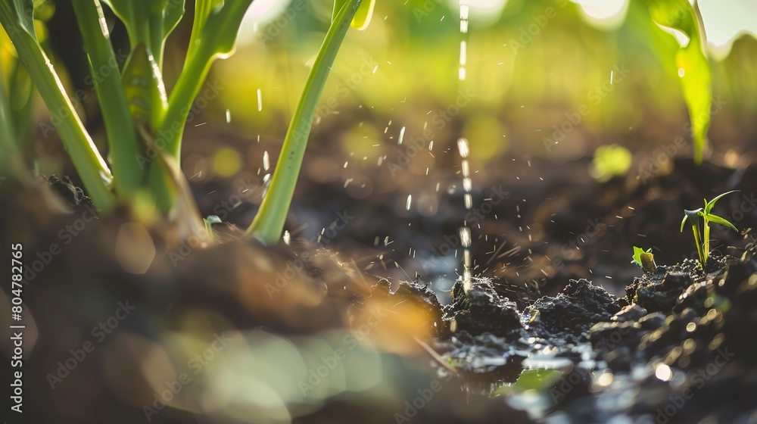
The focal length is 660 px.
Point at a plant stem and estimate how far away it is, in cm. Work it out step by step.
Position in the image: (705, 242)
Edge pixels: (703, 269), (705, 216)
Apparent size = √((705 - 703)² + (269 - 216)²) = 53 px
True size ≈ 2.6 cm
Depth = focal length × true size / apparent size = 660 × 2.6 / 53 = 32.4 cm
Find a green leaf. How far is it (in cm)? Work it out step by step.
Position in the image: (144, 88)
Edge pixels: (137, 45), (151, 132)
Apparent size = √((151 - 137)² + (132 - 45)²) = 88 px
True size ≈ 3.9 cm
Depth = focal length × true size / apparent size = 660 × 3.9 / 88 = 29.2 cm
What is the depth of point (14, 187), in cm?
25.0
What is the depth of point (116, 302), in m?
0.236
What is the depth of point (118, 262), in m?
0.241
